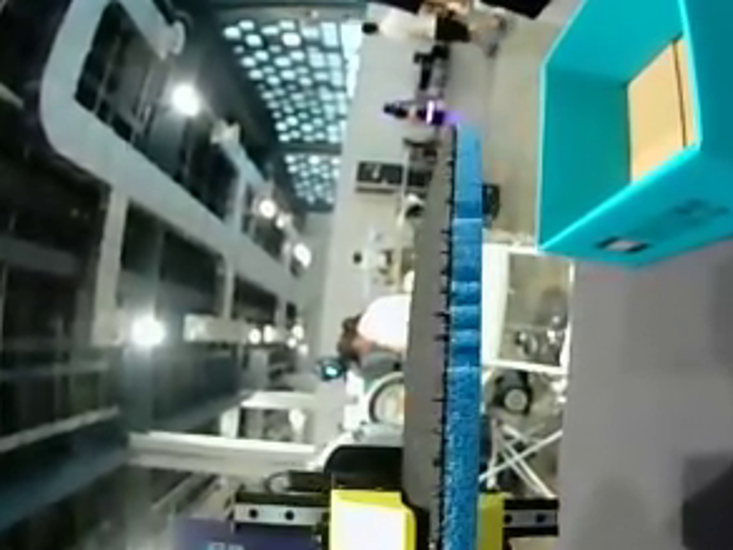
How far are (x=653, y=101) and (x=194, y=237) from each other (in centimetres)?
747.9

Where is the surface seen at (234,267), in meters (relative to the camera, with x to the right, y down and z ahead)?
(-1.948, -0.166, 7.703)

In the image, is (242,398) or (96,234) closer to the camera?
(96,234)

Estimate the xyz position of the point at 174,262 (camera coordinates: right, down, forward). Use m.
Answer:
(-2.747, -0.280, 7.269)

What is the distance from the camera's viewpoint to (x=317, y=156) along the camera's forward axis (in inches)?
305.18

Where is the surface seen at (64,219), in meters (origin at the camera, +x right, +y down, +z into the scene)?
(-3.353, -0.784, 5.194)

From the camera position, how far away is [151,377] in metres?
6.794

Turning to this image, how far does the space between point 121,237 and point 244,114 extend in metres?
2.926

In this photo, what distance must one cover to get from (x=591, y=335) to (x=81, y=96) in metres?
6.182

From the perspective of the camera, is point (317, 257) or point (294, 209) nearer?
point (317, 257)

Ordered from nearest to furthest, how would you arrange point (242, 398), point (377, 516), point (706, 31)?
point (377, 516)
point (706, 31)
point (242, 398)

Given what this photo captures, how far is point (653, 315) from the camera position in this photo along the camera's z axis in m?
0.585

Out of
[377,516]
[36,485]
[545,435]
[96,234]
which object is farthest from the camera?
[96,234]

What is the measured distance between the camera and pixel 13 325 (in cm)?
453.9

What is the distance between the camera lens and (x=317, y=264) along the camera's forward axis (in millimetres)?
7260

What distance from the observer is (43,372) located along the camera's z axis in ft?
16.270

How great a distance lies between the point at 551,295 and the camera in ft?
10.357

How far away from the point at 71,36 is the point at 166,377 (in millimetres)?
4767

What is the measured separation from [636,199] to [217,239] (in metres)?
7.777

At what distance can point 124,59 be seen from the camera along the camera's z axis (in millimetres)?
5770

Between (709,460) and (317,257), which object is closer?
(709,460)

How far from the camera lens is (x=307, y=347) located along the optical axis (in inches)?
283.96

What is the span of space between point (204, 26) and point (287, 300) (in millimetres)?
4370
